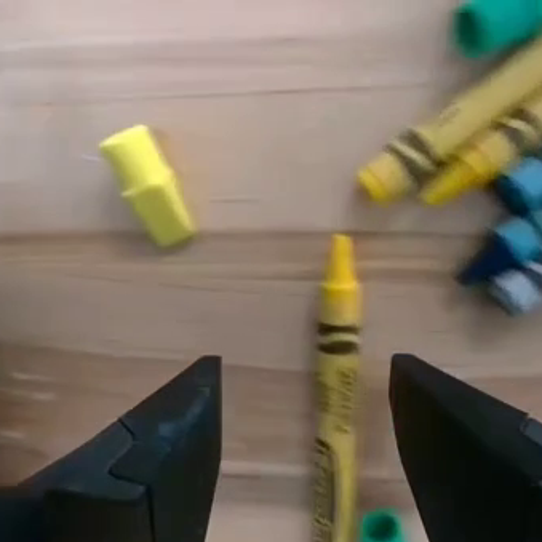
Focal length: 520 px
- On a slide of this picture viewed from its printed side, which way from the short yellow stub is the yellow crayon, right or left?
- Right.
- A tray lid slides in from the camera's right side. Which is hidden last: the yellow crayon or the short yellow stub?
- The short yellow stub.
